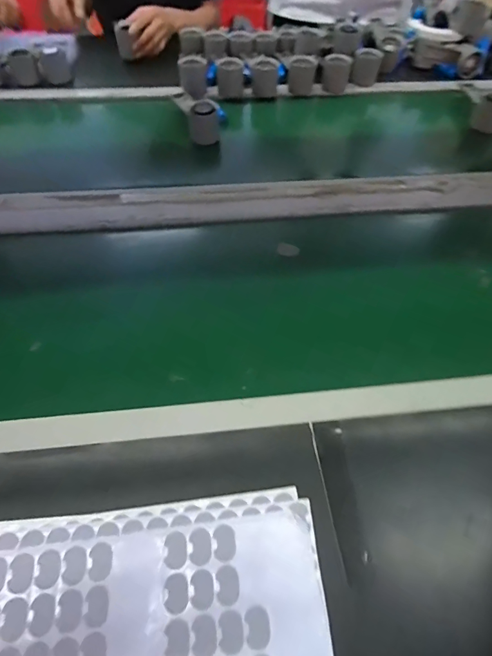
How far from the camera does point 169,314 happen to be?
744 millimetres

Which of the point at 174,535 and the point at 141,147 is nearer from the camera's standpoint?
the point at 174,535

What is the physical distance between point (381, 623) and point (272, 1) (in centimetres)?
148.8

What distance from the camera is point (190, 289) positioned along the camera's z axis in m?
0.745

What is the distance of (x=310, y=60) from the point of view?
842mm

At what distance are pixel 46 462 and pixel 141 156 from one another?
108.4cm

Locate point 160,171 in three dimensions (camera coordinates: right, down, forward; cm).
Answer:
(-28.7, -52.1, 126.5)

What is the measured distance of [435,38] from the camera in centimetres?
94.6

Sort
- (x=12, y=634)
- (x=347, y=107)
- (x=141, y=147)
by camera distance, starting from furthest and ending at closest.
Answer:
(x=141, y=147)
(x=347, y=107)
(x=12, y=634)

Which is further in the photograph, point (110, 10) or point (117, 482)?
point (110, 10)

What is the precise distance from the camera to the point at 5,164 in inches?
39.09

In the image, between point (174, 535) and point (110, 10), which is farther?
point (110, 10)

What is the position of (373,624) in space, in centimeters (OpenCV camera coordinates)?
(11.2, 26.0, 33.3)

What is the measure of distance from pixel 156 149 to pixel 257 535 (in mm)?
1166

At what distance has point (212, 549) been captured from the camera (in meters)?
0.345

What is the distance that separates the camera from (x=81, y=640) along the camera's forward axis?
309mm

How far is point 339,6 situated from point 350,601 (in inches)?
52.03

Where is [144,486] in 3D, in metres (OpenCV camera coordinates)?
(-0.102, 0.160, 0.382)

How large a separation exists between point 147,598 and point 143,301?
49.0 cm

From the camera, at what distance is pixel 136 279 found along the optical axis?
2.274ft

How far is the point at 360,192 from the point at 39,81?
0.762 metres

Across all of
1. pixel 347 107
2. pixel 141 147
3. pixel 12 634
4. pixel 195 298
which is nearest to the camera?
pixel 12 634

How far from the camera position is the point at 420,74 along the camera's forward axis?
0.983 m
